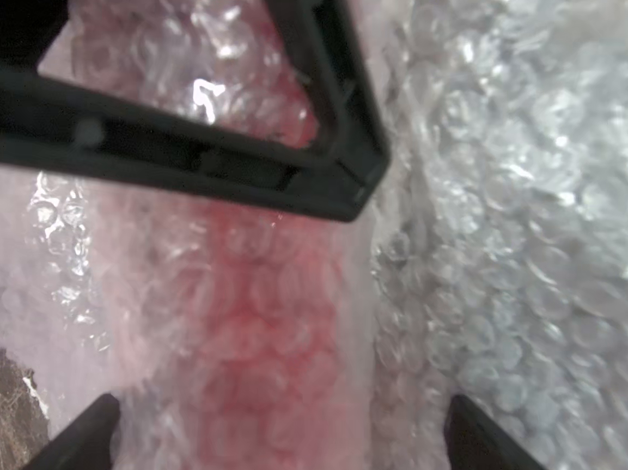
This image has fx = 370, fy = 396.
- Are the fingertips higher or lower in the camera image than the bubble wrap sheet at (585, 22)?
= Lower.
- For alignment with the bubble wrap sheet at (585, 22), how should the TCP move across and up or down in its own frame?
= 6.9 cm right; 8.6 cm up.
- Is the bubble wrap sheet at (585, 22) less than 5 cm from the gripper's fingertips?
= Nope.
